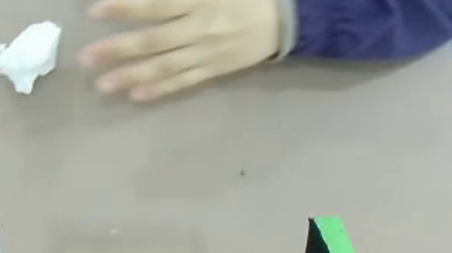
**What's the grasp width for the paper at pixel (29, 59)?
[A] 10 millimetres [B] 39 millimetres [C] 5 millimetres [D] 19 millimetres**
B

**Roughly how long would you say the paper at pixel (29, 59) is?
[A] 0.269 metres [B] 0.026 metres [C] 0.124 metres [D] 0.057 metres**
D

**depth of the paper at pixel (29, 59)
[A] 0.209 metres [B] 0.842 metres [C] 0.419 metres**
C

